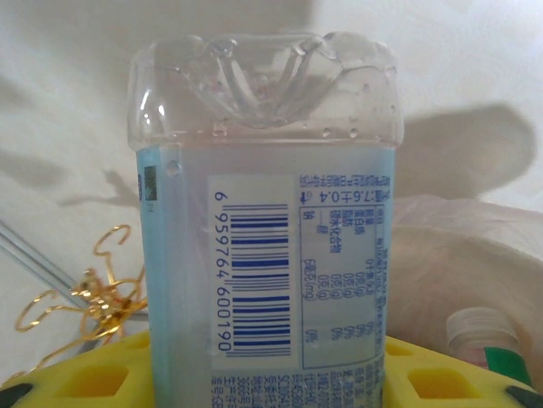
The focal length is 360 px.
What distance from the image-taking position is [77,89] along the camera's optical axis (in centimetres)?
37.0

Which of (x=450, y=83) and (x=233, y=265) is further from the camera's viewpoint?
(x=450, y=83)

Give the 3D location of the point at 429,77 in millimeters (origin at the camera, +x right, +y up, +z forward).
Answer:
(117, 94, 266)

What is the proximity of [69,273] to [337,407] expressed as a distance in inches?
33.13

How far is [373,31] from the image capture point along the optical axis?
25.5 centimetres

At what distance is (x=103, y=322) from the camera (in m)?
0.326

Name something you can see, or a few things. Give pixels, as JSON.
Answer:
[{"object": "blue-labelled clear bottle", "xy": [264, 264]}]

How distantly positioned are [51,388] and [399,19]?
0.273 meters

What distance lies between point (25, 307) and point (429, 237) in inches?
32.00

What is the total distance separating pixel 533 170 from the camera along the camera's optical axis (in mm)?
295

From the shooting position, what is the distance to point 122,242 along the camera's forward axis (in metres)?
0.579

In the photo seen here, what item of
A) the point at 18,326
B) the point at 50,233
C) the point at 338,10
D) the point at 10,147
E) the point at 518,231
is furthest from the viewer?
the point at 18,326

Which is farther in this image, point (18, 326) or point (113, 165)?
point (18, 326)

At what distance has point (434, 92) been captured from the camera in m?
0.273

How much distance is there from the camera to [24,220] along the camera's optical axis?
0.639 m

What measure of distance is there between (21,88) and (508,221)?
0.473m

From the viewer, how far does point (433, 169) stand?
0.321 m

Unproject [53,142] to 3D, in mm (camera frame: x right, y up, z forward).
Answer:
(-274, 78, 445)
